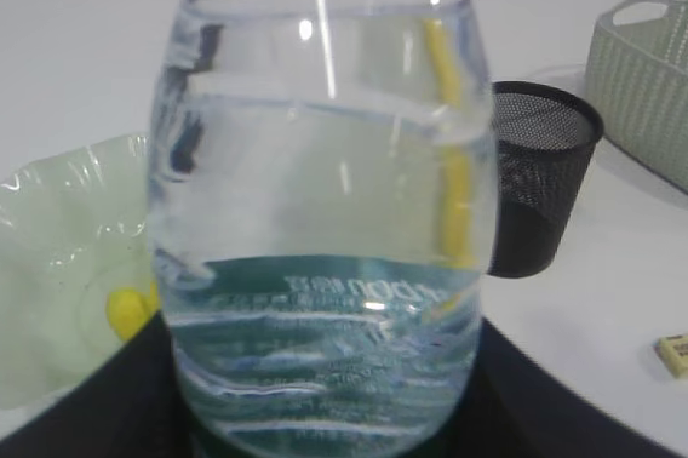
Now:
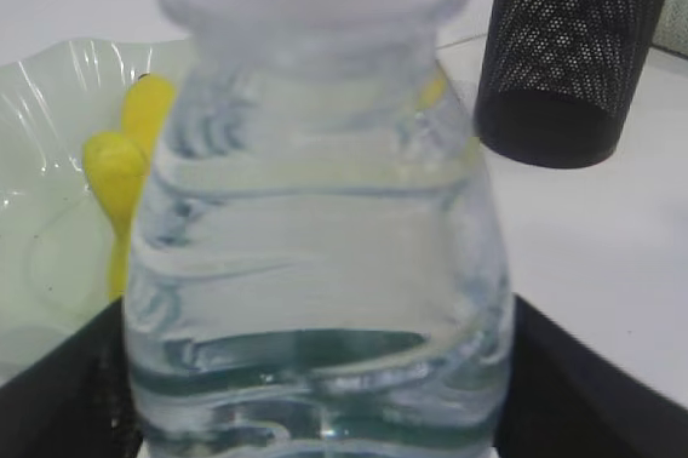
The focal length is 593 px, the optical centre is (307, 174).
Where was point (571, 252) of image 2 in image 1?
hidden
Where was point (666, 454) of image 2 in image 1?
on the gripper
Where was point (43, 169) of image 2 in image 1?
[98, 231]
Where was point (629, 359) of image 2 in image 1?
hidden
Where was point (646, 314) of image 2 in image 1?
hidden
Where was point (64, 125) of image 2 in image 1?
[117, 196]
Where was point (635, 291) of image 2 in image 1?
hidden
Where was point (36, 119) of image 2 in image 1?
[97, 192]
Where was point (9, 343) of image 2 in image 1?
[59, 375]
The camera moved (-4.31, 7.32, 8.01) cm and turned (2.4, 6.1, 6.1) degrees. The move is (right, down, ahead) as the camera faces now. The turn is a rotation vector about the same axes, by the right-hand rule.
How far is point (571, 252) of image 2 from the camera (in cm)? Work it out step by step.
Same point in image 1: hidden, so can't triangulate
Depth: about 26.4 cm
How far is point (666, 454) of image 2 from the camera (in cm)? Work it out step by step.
Same point in image 1: it moves with the camera, so can't triangulate
Depth: about 6.5 cm
